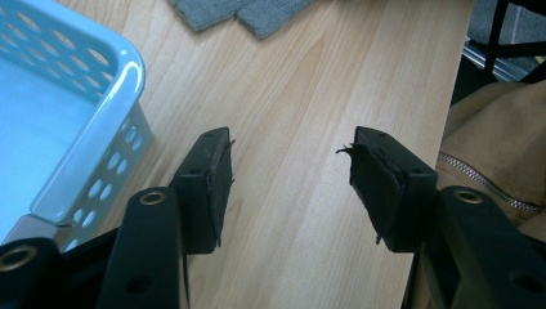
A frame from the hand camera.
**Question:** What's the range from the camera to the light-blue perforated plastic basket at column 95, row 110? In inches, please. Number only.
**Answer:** 4

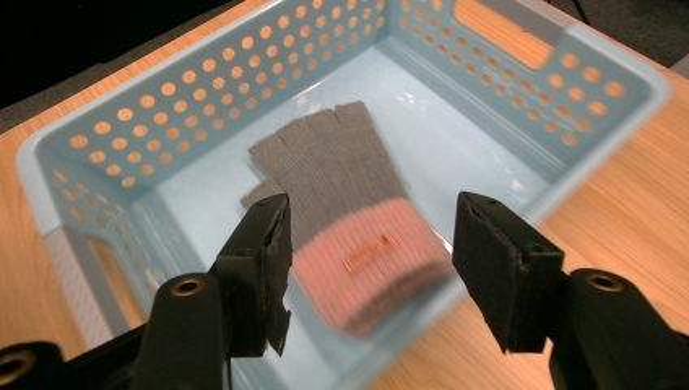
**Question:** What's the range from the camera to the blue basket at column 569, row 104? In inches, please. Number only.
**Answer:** 9

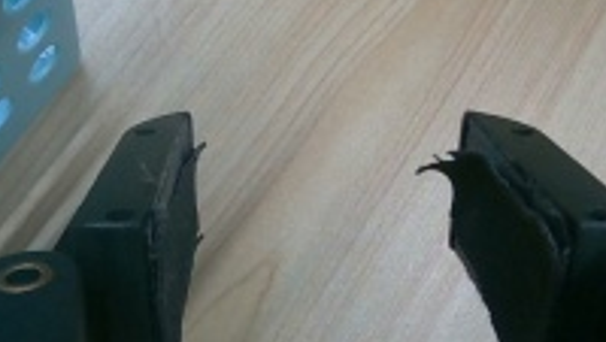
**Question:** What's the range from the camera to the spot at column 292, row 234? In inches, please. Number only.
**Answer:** 6

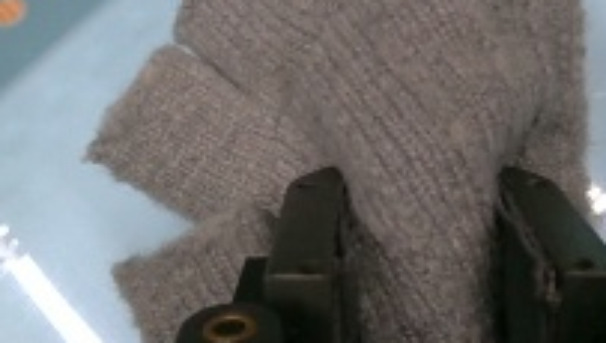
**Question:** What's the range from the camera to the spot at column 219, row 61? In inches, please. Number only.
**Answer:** 6

